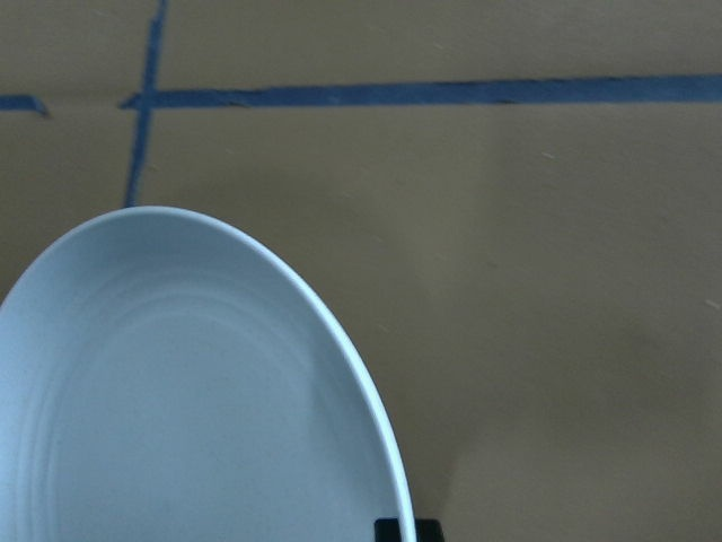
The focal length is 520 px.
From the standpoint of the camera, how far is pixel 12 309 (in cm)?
22.3

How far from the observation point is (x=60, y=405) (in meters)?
0.23

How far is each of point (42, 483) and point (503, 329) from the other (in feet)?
0.71

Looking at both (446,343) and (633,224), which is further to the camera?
(446,343)

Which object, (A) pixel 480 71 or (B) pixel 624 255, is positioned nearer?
(B) pixel 624 255

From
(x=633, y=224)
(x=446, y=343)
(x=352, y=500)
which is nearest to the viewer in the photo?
(x=352, y=500)

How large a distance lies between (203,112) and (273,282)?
0.508 ft

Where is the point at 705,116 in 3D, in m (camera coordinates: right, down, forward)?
(0.131, -0.058, 0.198)

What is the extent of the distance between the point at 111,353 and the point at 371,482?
0.13 m

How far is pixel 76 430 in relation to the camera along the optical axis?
0.756 feet

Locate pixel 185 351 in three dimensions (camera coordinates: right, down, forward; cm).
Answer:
(-7.1, 3.3, 21.0)

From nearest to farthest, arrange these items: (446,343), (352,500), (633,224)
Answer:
(352,500) → (633,224) → (446,343)

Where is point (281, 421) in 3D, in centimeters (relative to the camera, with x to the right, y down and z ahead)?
(-3.0, 5.6, 19.2)

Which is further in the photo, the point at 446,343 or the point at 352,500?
the point at 446,343

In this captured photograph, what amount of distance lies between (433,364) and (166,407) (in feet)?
0.38

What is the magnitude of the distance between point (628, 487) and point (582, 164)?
0.424 ft

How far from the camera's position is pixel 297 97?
0.909 ft

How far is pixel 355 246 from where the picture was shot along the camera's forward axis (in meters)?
0.26

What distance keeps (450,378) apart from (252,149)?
16.0 centimetres

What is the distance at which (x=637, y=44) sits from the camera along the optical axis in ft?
0.69

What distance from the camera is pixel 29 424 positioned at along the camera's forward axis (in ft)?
0.77

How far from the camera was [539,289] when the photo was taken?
0.722 ft

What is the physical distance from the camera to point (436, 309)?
0.784 feet
